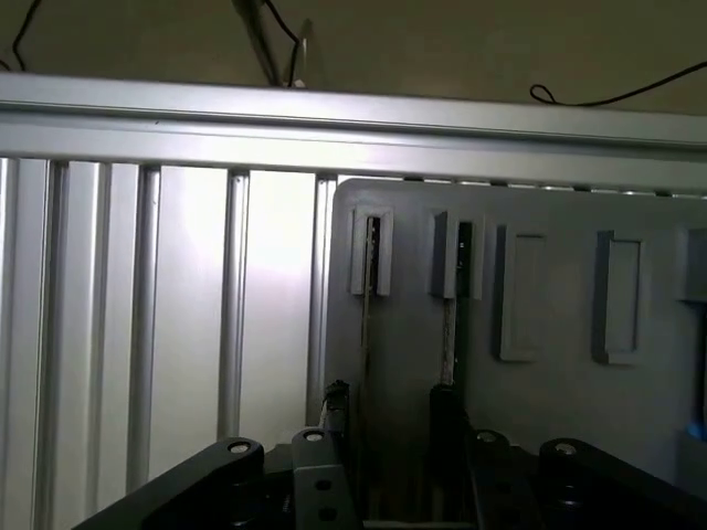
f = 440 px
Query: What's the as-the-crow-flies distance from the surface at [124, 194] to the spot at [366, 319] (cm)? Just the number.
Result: 12.1
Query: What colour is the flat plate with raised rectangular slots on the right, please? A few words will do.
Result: Plain grey
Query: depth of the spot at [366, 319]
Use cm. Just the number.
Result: 17.9
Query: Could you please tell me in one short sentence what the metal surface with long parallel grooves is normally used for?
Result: It is normally used as a work surface for placing or fixing things on.
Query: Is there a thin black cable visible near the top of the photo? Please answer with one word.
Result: Yes
